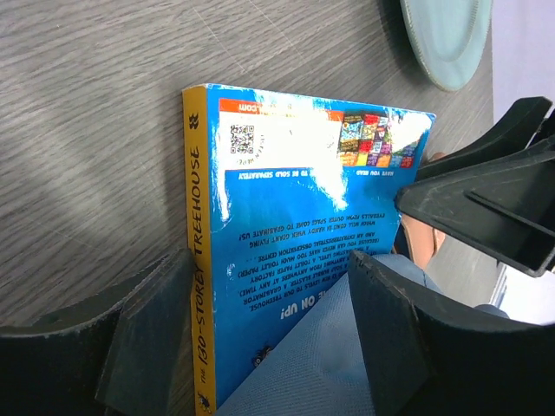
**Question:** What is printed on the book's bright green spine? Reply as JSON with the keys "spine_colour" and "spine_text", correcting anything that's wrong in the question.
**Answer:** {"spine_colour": "yellow-orange, not bright green", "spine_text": "The 130-Storey Treehouse"}

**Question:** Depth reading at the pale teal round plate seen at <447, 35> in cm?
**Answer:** approx. 30.2 centimeters

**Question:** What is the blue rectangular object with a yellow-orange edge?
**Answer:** It is a book, lying with its back cover up.

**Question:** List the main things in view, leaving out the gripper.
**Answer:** A book, a pale teal plate, blue-grey cloth, a wood-grain surface

